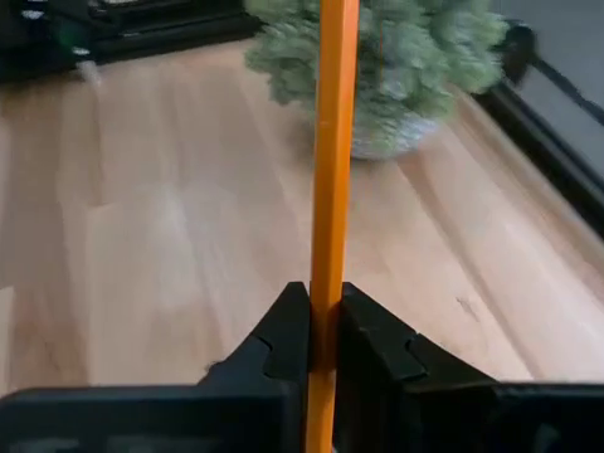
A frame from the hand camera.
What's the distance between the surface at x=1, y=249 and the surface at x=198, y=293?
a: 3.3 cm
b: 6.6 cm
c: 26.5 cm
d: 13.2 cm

d

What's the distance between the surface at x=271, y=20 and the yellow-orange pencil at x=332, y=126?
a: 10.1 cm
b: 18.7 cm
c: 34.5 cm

b

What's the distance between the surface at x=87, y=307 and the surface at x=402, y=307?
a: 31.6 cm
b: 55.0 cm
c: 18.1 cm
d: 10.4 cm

c

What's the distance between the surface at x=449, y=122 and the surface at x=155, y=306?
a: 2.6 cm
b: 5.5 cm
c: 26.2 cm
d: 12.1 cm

c

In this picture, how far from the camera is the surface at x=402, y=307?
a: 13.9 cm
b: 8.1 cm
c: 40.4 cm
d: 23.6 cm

d

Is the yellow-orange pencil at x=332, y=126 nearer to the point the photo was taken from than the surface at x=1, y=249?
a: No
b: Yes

b

